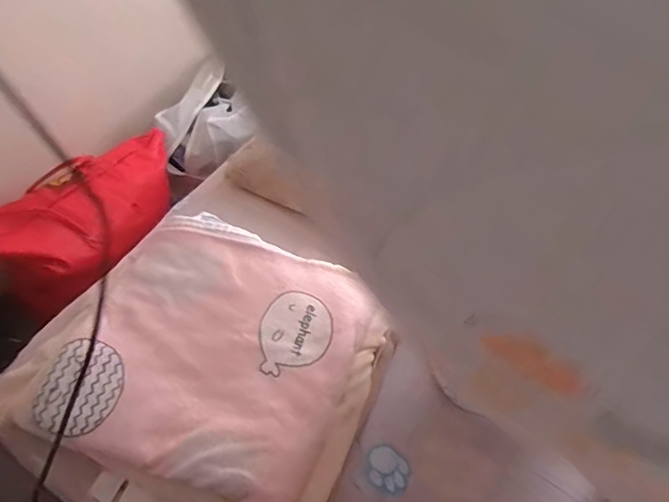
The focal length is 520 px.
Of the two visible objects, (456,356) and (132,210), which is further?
(132,210)

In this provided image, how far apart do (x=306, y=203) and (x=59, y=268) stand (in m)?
0.79

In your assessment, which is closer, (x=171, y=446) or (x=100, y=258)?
(x=171, y=446)

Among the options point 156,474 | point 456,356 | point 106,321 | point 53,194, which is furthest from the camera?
point 53,194

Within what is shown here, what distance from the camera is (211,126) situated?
1.93 metres

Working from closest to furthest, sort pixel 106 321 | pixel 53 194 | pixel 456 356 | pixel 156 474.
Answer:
1. pixel 156 474
2. pixel 106 321
3. pixel 456 356
4. pixel 53 194

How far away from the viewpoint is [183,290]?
1046 millimetres

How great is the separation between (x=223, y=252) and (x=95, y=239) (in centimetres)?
69.8

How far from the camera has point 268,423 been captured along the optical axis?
87.5 centimetres

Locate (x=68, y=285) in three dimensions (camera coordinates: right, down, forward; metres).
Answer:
(-0.809, 0.104, 1.548)

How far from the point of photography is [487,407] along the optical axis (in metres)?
1.03

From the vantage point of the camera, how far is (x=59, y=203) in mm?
1549

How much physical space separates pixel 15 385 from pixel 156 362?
0.30 m

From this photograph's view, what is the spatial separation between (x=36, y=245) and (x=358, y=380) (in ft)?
3.53

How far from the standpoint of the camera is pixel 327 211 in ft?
4.61

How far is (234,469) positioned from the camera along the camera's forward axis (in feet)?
2.71

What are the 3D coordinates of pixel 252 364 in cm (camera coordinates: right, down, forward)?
(-15.0, 20.7, 94.9)

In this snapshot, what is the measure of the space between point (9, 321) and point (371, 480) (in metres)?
1.15

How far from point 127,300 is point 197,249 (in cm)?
18.2

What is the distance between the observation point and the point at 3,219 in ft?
4.78

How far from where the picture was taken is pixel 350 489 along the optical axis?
998 millimetres

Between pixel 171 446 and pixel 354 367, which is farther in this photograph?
pixel 354 367

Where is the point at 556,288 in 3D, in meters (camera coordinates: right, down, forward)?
(0.414, 0.070, 1.008)
